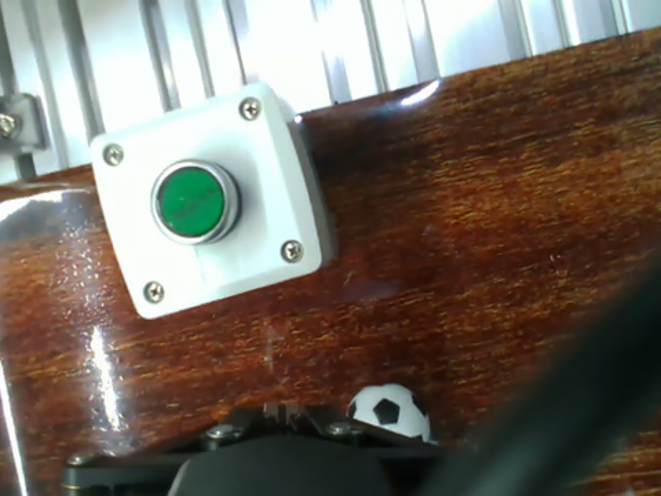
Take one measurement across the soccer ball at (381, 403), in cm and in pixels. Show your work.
Actual size ≈ 3.2 cm
Edges: (355, 395), (428, 419)
Size in pixels = √((428 − 355)² + (419 − 395)²) = 77 px
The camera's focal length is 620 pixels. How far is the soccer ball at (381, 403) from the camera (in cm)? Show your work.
Distance from the camera = focal length × actual size / size in pixels = 620 × 3.2 / 77 = 25.8 cm
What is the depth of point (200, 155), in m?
0.218
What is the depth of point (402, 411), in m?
0.254
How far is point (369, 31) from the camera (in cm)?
28.4
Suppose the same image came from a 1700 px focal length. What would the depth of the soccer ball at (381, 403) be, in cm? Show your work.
Distance from the camera = focal length × actual size / size in pixels = 1700 × 3.2 / 77 = 70.6 cm
